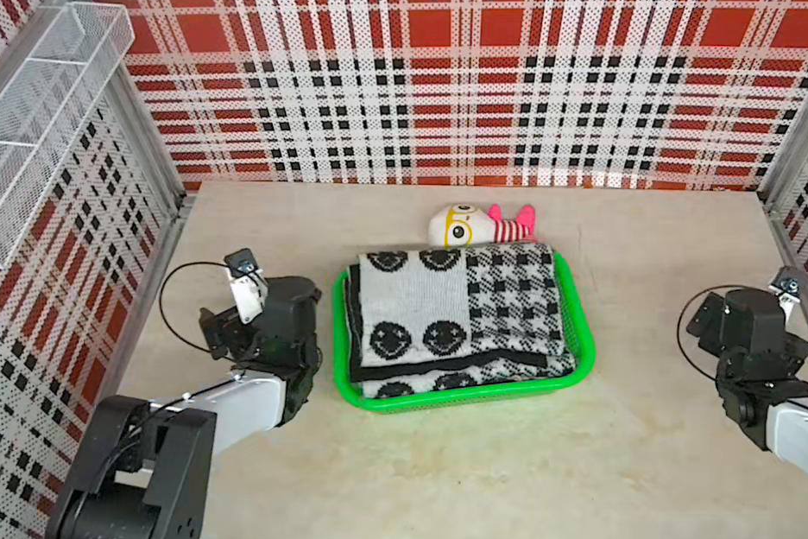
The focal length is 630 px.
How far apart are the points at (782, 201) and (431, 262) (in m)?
0.745
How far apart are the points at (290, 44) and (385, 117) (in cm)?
21.5
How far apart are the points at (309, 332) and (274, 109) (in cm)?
53.1
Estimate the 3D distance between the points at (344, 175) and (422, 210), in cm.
17.8
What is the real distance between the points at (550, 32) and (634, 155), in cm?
33.6
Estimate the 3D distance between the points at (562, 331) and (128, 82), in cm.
82.8
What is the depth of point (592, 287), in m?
1.109
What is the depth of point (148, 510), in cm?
46.0
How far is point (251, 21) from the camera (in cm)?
99.3
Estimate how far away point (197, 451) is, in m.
0.479
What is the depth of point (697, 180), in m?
1.262
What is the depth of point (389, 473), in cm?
89.2
